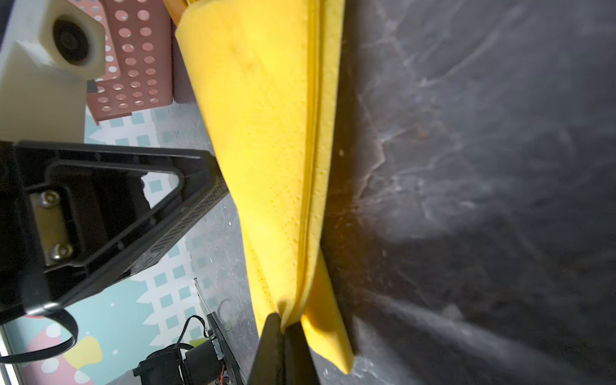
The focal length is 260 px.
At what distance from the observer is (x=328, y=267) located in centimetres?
10.4

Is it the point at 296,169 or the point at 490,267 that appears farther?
the point at 296,169

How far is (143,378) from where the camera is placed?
1.230 ft

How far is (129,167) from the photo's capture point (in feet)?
0.331

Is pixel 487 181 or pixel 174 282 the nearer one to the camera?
pixel 487 181

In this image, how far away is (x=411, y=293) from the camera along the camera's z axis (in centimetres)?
7.3

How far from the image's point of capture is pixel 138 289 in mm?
653

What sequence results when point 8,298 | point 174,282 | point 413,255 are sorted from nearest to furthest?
point 413,255, point 8,298, point 174,282

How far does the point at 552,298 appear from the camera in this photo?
0.157 ft

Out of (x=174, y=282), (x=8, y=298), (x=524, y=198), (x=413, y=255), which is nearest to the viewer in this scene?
(x=524, y=198)

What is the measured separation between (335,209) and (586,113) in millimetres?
61

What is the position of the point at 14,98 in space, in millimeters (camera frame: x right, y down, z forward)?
(-135, -40, 103)

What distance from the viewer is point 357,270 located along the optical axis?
0.089m

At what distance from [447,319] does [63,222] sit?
5.66 inches

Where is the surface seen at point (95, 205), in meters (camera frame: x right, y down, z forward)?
(-0.099, 0.005, 0.109)

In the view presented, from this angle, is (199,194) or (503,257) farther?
(199,194)

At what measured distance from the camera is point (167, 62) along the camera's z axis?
229 millimetres

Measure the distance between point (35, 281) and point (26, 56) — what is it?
0.324ft

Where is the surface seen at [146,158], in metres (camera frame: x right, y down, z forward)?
(-0.070, -0.014, 0.104)

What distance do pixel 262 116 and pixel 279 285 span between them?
0.189 ft

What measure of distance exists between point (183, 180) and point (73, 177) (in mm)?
51

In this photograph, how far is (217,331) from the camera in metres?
0.484
